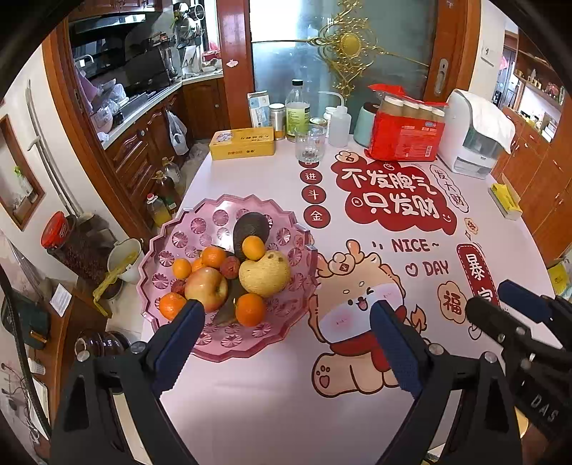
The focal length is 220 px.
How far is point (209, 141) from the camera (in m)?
2.009
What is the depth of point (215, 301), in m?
0.284
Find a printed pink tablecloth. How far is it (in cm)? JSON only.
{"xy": [393, 200], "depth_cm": 47.3}
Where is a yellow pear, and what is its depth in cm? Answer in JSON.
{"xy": [264, 273], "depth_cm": 27.8}
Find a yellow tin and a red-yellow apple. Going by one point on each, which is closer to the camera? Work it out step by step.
Yellow tin: pixel (243, 142), depth ≈ 54.2 cm
Red-yellow apple: pixel (205, 290), depth ≈ 27.7 cm
Comparison: 27.7 < 54.2
Closer: red-yellow apple
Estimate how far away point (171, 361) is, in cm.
7.1
